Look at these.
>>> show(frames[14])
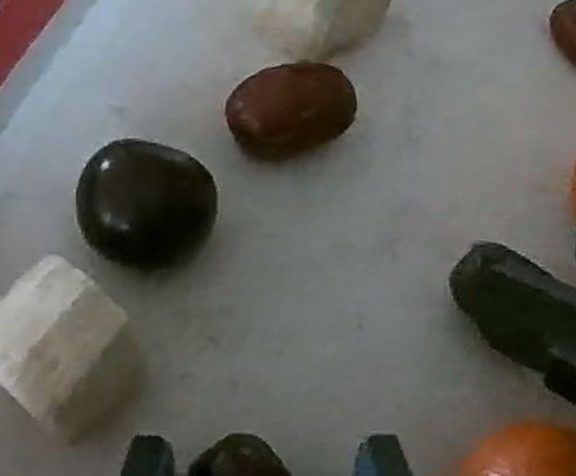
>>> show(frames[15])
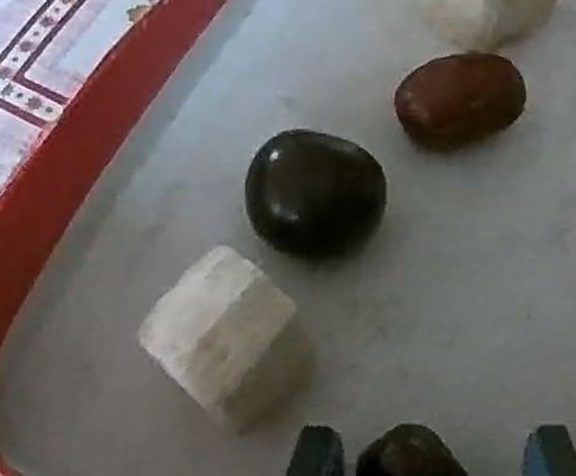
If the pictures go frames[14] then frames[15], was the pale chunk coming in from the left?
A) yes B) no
A
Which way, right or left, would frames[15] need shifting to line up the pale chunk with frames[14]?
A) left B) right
A
